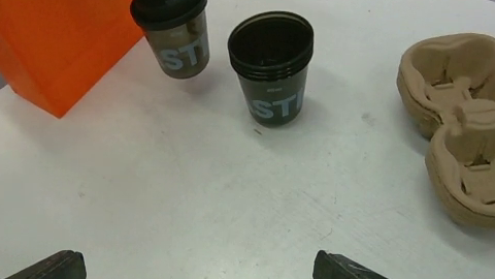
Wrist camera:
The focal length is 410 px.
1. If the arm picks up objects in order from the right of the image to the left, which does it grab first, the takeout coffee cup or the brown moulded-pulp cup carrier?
the brown moulded-pulp cup carrier
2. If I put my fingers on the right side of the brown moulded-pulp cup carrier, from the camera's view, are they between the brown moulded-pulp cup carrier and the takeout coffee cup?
no
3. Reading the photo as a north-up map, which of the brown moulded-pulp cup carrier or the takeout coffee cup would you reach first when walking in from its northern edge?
the takeout coffee cup
